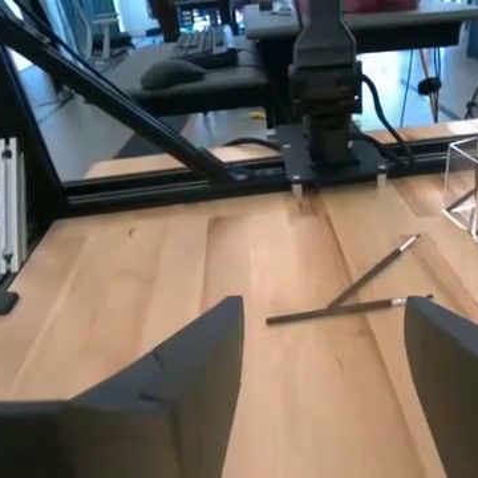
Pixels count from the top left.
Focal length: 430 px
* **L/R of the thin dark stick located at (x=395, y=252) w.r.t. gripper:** right
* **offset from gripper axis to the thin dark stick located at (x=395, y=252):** right 9 centimeters, down 10 centimeters
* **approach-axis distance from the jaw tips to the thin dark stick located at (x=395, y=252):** 29 centimeters
